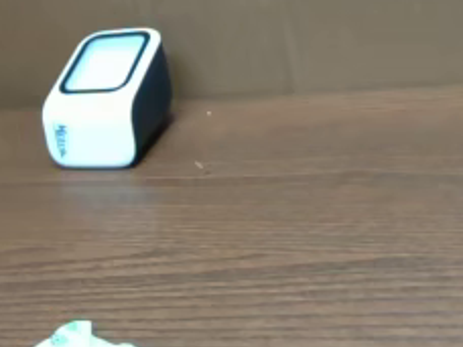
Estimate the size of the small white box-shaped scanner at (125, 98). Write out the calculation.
Physical size ≈ 11.0 cm
Opposite edges: (47, 98), (169, 98)
Size in the image = 169 − 47 = 122 px
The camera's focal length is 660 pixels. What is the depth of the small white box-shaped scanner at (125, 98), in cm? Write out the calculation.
Depth = focal length × physical size ÷ size in the image = 660 × 11.0 ÷ 122 = 59.5 cm
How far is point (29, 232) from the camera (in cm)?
50.8
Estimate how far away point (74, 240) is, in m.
0.487
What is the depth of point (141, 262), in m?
0.445
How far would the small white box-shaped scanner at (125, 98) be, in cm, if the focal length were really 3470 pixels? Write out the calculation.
Depth = focal length × physical size ÷ size in the image = 3470 × 11.0 ÷ 122 = 312.9 cm
